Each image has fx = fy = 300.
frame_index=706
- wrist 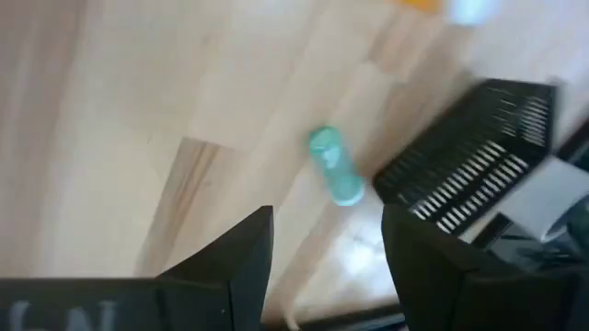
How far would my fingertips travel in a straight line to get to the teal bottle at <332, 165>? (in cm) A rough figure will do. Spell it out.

twelve centimetres

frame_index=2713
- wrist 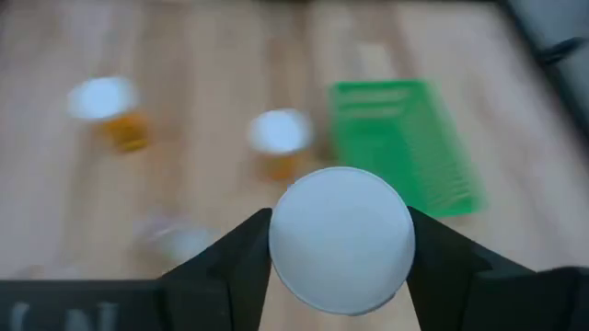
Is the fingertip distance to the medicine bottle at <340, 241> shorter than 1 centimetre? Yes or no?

no

